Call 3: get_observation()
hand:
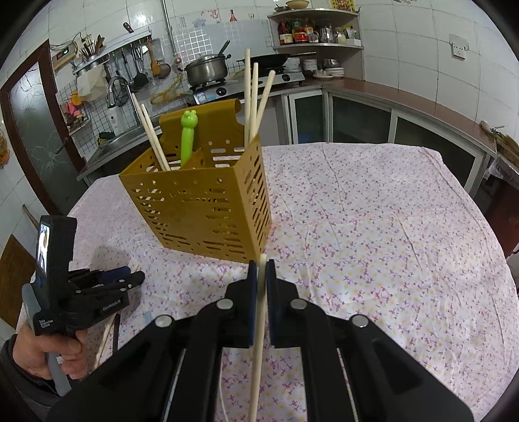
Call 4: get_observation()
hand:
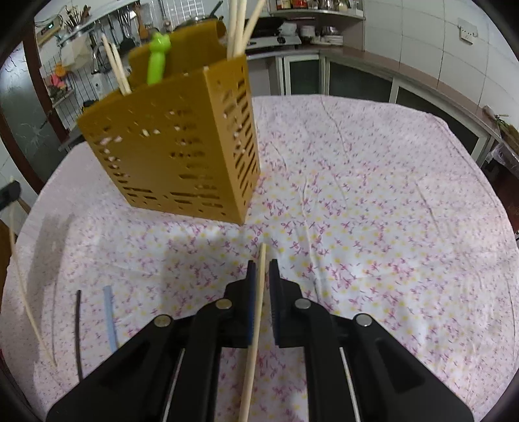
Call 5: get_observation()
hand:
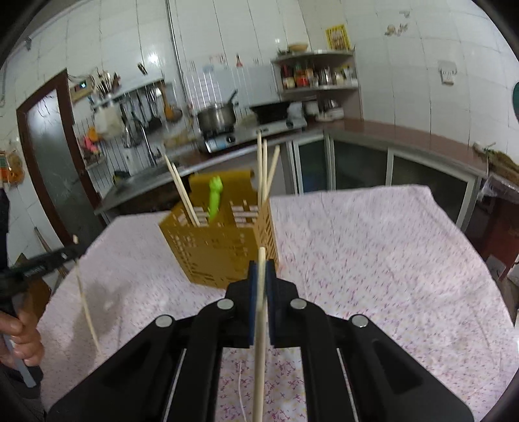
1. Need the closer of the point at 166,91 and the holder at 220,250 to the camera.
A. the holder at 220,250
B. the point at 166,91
A.
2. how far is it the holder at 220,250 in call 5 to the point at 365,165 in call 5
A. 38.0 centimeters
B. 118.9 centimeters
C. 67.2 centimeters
B.
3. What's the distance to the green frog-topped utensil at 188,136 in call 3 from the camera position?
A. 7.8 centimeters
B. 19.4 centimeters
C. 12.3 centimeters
B.
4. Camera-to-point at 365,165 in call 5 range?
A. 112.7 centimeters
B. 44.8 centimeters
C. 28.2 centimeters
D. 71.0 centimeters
A.
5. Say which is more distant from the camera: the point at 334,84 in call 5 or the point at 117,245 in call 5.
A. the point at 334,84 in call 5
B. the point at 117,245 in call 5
A.
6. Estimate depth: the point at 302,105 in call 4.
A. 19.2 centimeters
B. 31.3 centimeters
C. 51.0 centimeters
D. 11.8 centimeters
B.
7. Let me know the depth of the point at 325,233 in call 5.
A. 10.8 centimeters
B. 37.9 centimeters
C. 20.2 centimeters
B.
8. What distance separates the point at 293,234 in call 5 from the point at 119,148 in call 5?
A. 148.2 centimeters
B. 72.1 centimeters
A.
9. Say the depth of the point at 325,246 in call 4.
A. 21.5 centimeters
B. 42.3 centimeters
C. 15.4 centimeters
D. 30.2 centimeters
C.
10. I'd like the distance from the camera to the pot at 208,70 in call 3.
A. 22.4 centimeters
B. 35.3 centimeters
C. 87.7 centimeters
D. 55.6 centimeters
C.
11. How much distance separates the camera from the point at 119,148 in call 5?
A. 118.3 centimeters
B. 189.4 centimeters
A.
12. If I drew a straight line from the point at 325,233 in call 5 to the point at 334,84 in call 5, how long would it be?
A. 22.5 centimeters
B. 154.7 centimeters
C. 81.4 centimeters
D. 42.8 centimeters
B.
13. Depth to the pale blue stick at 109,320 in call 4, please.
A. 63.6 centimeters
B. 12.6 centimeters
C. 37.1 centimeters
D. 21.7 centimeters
B.
